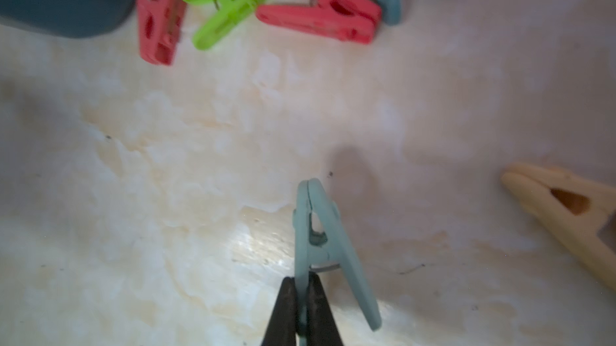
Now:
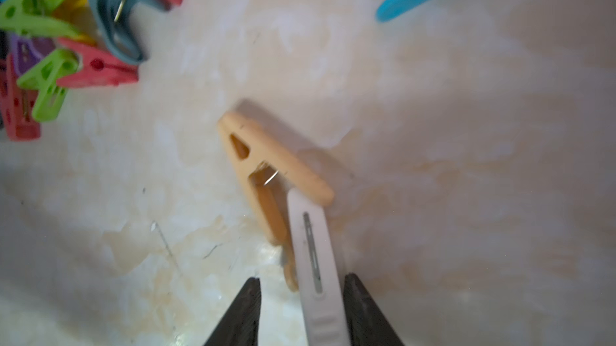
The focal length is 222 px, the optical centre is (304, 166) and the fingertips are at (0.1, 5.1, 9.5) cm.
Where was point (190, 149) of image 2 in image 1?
[425, 148]
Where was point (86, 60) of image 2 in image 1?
out of view
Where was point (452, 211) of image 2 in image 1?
out of view
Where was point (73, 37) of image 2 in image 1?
out of view
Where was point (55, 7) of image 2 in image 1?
out of view
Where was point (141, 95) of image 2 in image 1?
[367, 62]
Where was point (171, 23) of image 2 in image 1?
out of view
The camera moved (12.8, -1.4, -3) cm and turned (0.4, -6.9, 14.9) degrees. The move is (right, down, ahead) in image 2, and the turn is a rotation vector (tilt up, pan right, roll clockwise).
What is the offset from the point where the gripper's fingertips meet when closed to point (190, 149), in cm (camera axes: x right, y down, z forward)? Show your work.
In image 1: (425, 148)
Lens distortion: small
Without the rotation = (425, 148) rotated by (-0.4, 6.9, -14.9) degrees = (452, 112)
Shift in x = 452 − 190 = 262 px
Pixels from centre = 452 − 304 = 148 px
Depth = (focal length × move right − pixels from centre × move ahead) / shift = (222 × 12.8 − 148 × (-3)) / 262 = (2841.6 − (-444)) / 262 = 3285.6 / 262 = 12.5 cm
Right of the camera = (x − centre x) × depth / focal length = (190 − 304) × 12.5 / 222 = -6.4 cm
Down from the camera = (y − centre y) × depth / focal length = (149 − 166) × 12.5 / 222 = -1.0 cm
Offset = (right, down, depth) − fingertips = (-6.4, -1.0, 12.5) − (0.1, 5.1, 9.5) = (-6.5, -6.1, 3.0) cm
Is that point where the fingertips would close? no
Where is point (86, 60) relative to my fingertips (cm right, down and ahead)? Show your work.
In image 1: out of view, so can't triangulate
Depth ≈ 12.7 cm
Right of the camera ≈ -12.5 cm
Down from the camera ≈ -5.7 cm
Offset = (right, down, depth) − fingertips = (-12.5, -5.7, 12.7) − (0.1, 5.1, 9.5) = (-12.6, -10.8, 3.2) cm
Is that point where the fingertips would close? no
